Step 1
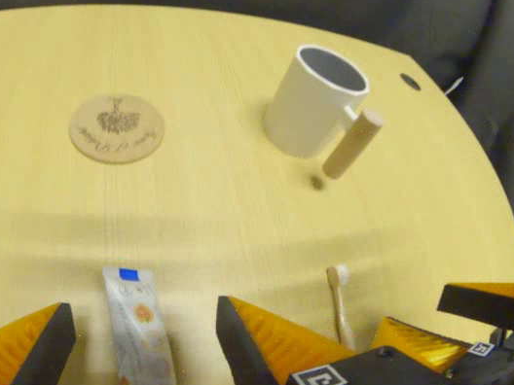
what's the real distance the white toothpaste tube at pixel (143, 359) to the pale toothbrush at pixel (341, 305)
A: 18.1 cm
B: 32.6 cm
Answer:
A
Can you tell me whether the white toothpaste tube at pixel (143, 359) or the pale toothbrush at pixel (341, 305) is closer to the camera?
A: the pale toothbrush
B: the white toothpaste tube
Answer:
B
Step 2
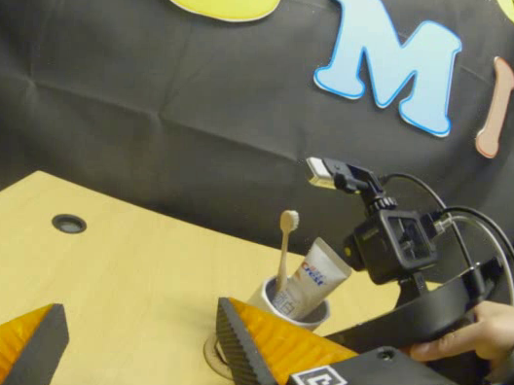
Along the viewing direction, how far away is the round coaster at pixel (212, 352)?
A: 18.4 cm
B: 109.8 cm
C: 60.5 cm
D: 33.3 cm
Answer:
D
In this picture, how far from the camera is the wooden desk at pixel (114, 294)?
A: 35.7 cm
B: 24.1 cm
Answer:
A
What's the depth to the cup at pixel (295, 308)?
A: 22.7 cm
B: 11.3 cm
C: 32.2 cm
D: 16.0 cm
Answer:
C
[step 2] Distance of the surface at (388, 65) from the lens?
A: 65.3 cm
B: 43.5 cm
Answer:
A
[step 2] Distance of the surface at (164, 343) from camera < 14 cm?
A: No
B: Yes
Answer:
A
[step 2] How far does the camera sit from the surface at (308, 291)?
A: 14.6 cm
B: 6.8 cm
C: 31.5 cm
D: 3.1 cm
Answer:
C
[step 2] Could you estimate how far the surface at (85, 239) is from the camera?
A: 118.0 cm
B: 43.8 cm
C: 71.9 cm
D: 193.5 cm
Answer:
B
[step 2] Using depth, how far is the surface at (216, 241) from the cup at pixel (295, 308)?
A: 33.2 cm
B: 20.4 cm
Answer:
A
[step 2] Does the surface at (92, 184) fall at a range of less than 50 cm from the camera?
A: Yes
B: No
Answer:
B
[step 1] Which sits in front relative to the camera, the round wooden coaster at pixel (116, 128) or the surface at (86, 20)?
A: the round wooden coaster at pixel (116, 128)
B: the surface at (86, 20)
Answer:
A
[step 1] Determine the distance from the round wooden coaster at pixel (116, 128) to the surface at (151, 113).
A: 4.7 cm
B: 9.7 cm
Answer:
A
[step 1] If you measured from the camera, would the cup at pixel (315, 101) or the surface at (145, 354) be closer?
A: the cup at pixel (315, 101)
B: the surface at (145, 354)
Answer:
B
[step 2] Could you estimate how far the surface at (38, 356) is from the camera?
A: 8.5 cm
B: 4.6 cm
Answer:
A
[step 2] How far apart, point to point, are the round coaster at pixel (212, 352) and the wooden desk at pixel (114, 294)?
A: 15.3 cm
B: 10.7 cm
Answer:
A
